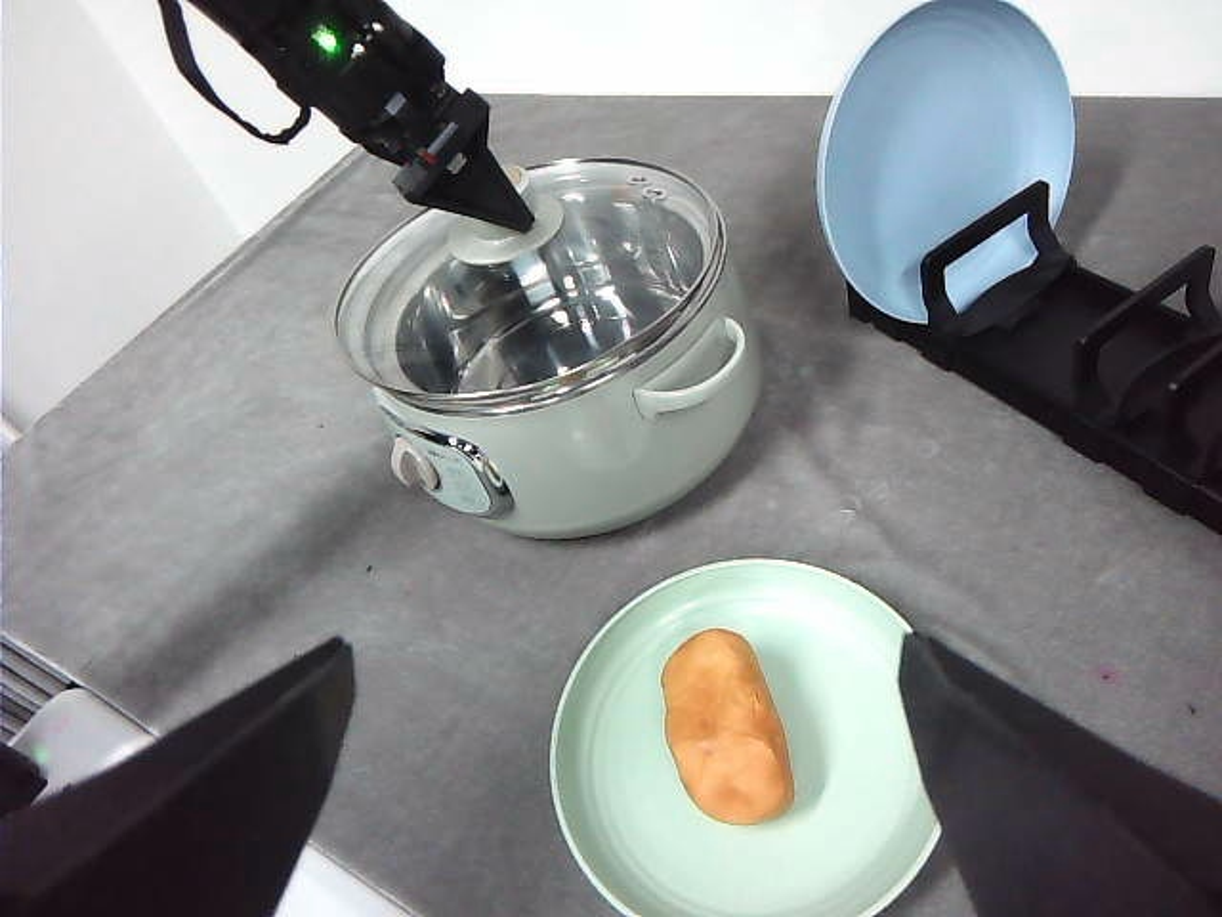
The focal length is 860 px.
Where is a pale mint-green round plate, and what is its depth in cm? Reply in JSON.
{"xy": [854, 839], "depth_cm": 40.1}
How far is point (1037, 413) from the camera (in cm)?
52.9
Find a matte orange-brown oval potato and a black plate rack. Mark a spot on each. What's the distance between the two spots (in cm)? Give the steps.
Matte orange-brown oval potato: pixel (722, 725), depth ≈ 40.3 cm
Black plate rack: pixel (1117, 371), depth ≈ 52.4 cm
Offset across the image ≈ 30.7 cm
Depth offset = 52.4 − 40.3 = 12.1 cm
Straight-line distance = √(offset across the image² + depth offset²) = √(30.7² + 12.1²) = 33.0 cm
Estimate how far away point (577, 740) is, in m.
0.459
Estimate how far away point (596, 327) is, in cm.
61.5
